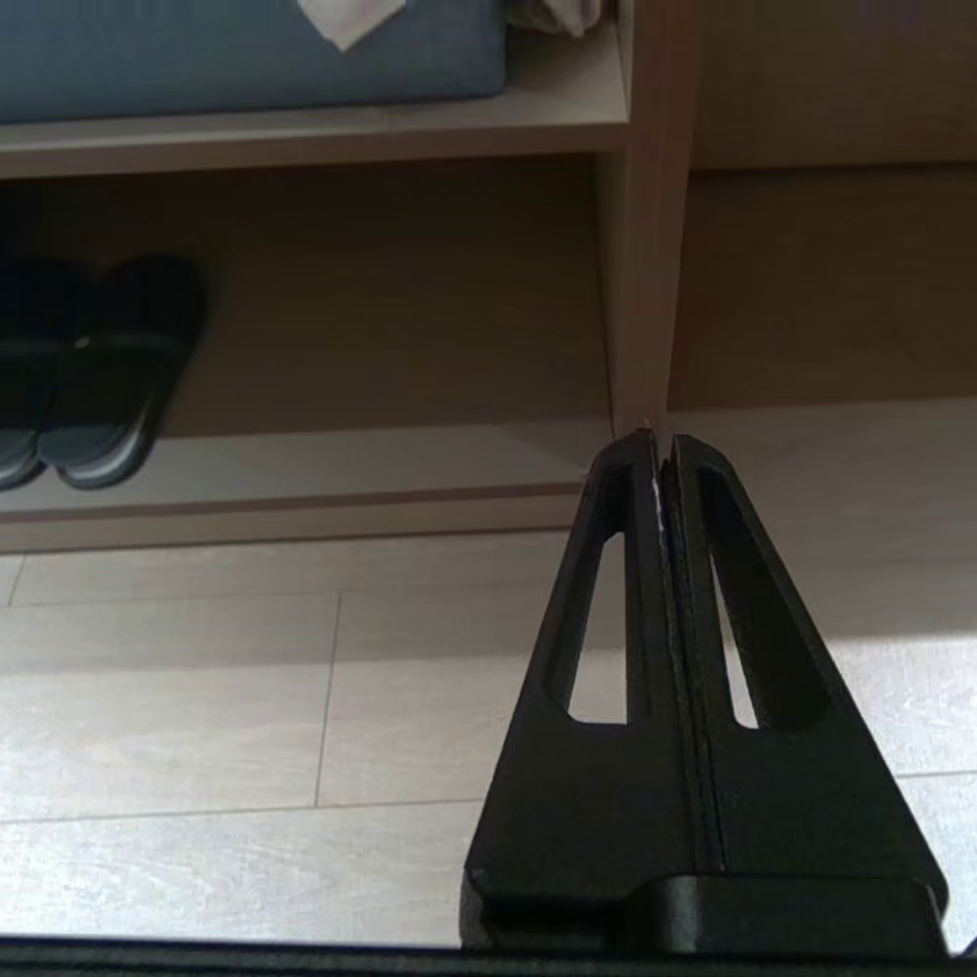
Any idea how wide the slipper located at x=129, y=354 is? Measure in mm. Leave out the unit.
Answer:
103
